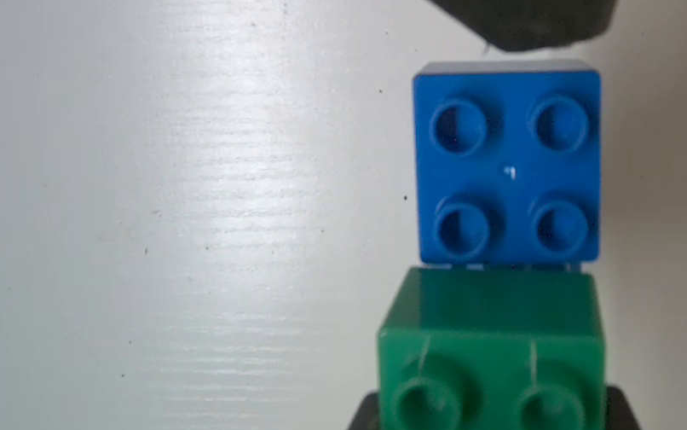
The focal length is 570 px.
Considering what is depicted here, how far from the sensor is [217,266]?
0.734 feet

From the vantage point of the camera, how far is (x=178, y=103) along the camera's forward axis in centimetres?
20.7

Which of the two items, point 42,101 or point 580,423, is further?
point 42,101

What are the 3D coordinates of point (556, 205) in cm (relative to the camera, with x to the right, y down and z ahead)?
(3.2, -0.1, 8.4)

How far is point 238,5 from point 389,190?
0.248 ft

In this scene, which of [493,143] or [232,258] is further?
[232,258]

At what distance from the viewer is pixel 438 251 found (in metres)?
0.094

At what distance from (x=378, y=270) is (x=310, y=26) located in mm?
82

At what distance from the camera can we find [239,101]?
20.2cm

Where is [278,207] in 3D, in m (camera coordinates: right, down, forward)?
(-0.020, -0.004, 0.211)

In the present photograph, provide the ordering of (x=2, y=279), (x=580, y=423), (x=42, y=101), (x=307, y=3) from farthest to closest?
1. (x=2, y=279)
2. (x=42, y=101)
3. (x=307, y=3)
4. (x=580, y=423)

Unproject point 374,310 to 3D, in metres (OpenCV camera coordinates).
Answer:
(0.013, 0.031, 0.216)

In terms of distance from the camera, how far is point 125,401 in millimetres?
249

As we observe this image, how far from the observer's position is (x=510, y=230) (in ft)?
0.292

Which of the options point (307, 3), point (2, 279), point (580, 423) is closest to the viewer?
point (580, 423)

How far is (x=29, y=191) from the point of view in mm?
231

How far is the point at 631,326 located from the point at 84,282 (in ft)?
0.641

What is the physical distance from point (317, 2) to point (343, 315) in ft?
0.337

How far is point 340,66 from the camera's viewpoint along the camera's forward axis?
19.0 centimetres

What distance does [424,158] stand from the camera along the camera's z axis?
0.297 feet

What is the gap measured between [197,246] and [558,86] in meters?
0.165

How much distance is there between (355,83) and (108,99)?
0.275 feet

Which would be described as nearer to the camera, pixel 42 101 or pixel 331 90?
pixel 331 90
